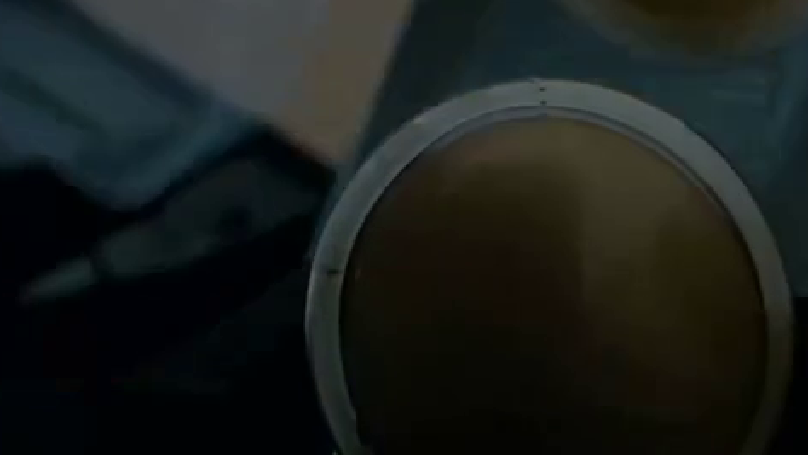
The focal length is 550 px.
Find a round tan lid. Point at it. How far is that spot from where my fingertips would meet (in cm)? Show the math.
Where the fingertips would meet: at (522, 263), depth ≈ 10.9 cm
Round tan lid: at (554, 331), depth ≈ 7.3 cm
Forward = object depth - fingertip depth = 7.3 - 10.9 = -3.6 cm
Right of the fingertips ≈ 0.1 cm
Down from the fingertips ≈ 0.3 cm
Distance = sqrt(forward^2 + right^2 + down^2) = sqrt((-3.6)^2 + 0.1^2 + 0.3^2) = 3.6 cm
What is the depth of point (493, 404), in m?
0.073
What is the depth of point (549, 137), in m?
0.075
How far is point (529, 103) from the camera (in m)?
0.075
